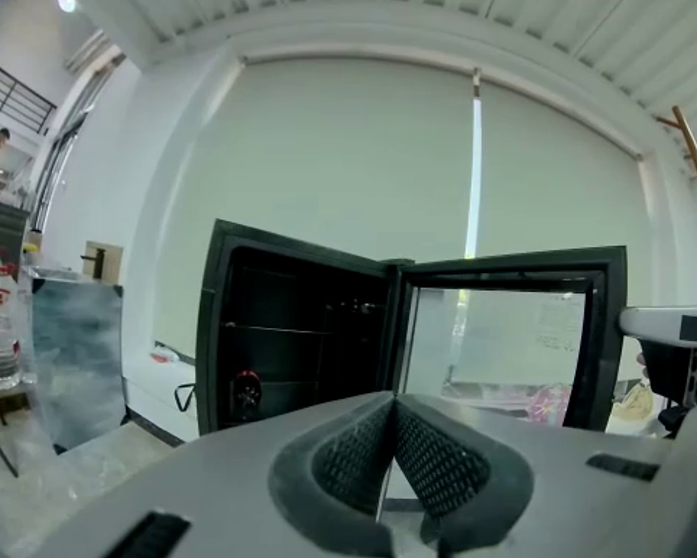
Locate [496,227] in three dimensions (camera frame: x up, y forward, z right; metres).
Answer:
(0.272, 0.940, 0.746)

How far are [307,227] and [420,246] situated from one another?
55.8 centimetres

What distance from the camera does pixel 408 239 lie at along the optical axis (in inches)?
39.58

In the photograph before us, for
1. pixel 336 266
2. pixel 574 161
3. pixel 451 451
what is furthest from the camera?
pixel 574 161

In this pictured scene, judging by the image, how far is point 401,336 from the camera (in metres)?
0.433

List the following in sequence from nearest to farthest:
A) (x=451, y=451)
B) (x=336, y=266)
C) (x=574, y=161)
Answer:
(x=451, y=451), (x=336, y=266), (x=574, y=161)

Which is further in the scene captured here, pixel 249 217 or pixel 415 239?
pixel 249 217

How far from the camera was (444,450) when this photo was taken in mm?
67

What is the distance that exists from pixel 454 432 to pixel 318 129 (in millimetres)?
1410

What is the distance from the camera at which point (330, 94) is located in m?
1.138

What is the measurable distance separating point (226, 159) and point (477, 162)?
145.7 centimetres

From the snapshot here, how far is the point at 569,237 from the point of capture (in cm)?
86.4

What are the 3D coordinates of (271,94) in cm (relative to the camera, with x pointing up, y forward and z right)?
(120.8, 120.1, -56.0)

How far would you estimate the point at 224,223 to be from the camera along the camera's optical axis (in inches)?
12.91

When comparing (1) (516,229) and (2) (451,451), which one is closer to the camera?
(2) (451,451)

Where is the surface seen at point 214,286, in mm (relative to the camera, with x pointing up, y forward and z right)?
(-11, 322, -206)

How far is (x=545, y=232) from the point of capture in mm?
893

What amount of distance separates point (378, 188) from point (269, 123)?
2.682ft

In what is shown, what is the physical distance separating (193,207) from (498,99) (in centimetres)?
204.9

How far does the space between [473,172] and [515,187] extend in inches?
10.32

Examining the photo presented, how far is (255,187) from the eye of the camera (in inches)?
44.89

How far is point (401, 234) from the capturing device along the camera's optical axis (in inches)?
39.83

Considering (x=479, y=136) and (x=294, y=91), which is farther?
(x=294, y=91)
